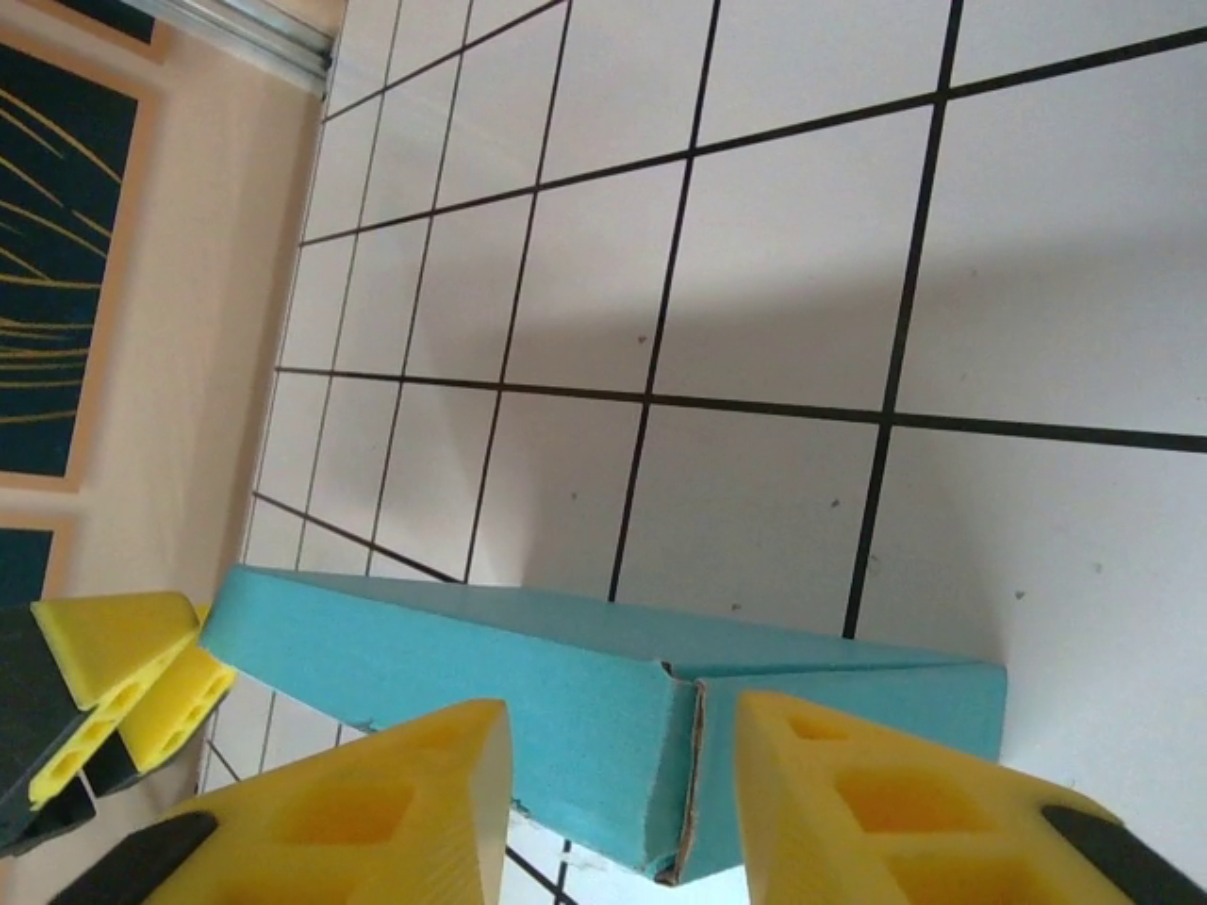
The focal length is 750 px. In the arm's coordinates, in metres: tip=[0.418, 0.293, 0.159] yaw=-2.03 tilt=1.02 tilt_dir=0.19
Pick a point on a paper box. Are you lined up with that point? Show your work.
Paper box: pixel (617, 692)
Going straight down, the gripper lands at: (917, 705)
Offset right in the picture ~ -0.017 m
Offset up in the picture ~ 0.004 m
Picture right, in the arm's axes = (cos(yaw), sin(yaw)) = (cos(-2.03), sin(-2.03)) = (-0.443, -0.896)
Picture up, in the arm's axes = (-sin(yaw), cos(yaw)) = (0.896, -0.443)
Move = offset right * picture right + offset up * picture up = -0.017 * (-0.443, -0.896) + 0.004 * (0.896, -0.443) = (0.011, 0.013) m
Target = tip + move = (0.418, 0.293) + (0.011, 0.013) = (0.429, 0.306) m
Length of the move = sqrt(0.011**2 + 0.013**2) = 0.017 m
Lined up (within 0.02 m)? 0.017 < 0.02, so yes
